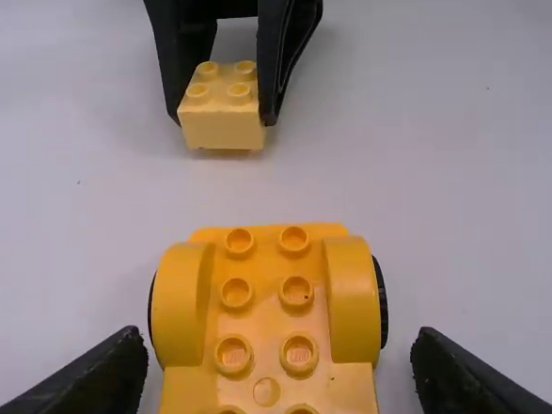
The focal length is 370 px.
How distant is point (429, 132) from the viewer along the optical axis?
168 mm

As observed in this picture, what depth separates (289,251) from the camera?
104 millimetres

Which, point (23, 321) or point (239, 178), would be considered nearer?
point (23, 321)

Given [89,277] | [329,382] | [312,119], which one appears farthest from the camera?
[312,119]

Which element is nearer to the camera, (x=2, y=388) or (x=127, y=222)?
(x=2, y=388)

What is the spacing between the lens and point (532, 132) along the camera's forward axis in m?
0.164

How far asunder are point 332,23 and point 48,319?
22.1cm

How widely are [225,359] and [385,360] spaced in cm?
5.0

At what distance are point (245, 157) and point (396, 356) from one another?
99 mm

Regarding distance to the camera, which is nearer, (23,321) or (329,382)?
(329,382)

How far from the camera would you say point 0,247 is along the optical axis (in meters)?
0.141

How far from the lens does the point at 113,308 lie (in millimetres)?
123

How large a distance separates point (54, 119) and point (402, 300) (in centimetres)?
18.8

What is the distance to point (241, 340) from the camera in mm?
88

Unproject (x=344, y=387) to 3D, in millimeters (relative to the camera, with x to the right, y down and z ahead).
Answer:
(16, 42, 84)

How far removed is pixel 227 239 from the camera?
10.8cm

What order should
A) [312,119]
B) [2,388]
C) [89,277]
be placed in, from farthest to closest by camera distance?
1. [312,119]
2. [89,277]
3. [2,388]

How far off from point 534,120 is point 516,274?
86 mm

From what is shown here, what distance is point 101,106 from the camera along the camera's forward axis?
193mm

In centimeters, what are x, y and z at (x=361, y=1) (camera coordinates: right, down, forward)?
(5.8, -13.9, 24.9)

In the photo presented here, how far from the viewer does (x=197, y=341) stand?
0.087 meters

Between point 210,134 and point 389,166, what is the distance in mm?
77

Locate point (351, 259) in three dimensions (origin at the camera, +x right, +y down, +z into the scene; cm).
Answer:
(1.9, 1.3, 9.2)
